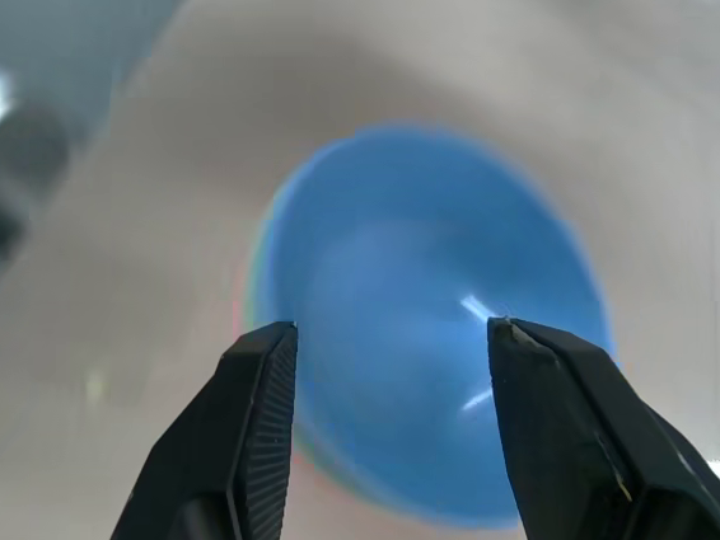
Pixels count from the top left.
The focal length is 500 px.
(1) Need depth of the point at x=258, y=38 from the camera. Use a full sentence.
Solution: The range from the camera to the point at x=258, y=38 is 0.287 meters.
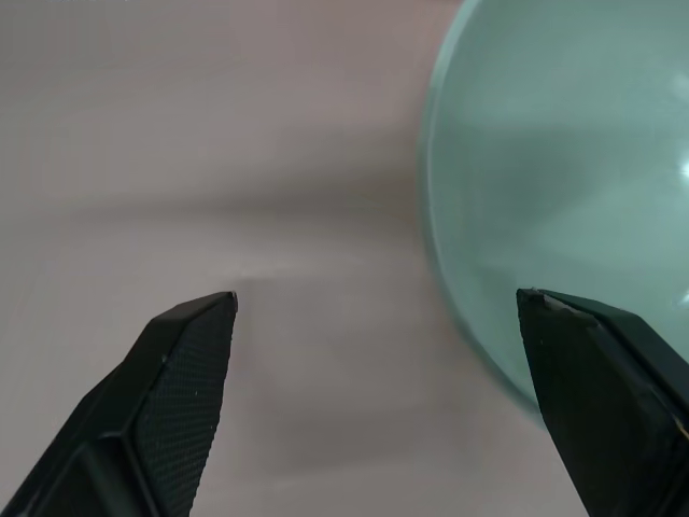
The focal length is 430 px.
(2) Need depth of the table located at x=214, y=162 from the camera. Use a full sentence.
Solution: The range from the camera to the table located at x=214, y=162 is 0.127 meters.
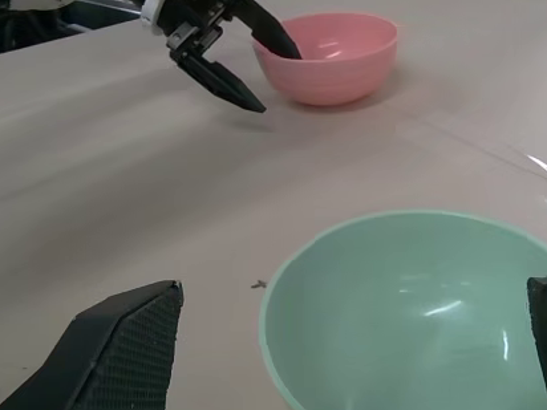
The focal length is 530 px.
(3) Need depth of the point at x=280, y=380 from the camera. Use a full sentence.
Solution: The range from the camera to the point at x=280, y=380 is 0.166 meters.
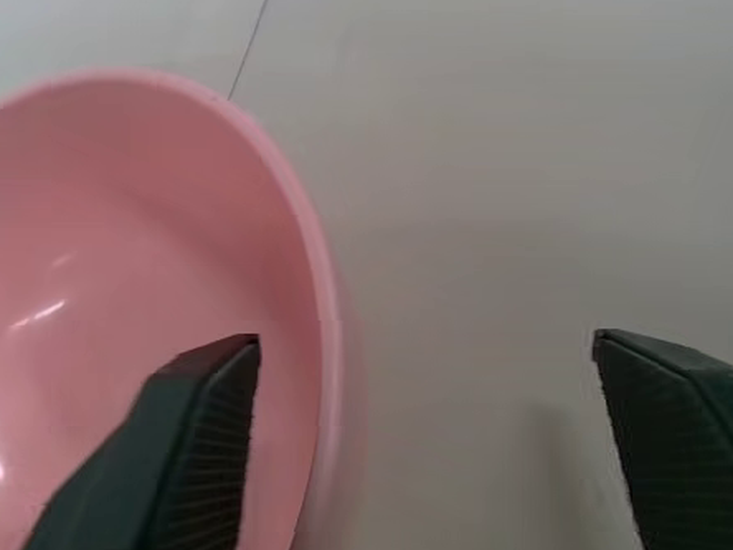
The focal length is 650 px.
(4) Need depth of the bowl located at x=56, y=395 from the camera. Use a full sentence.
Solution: The range from the camera to the bowl located at x=56, y=395 is 0.174 meters.
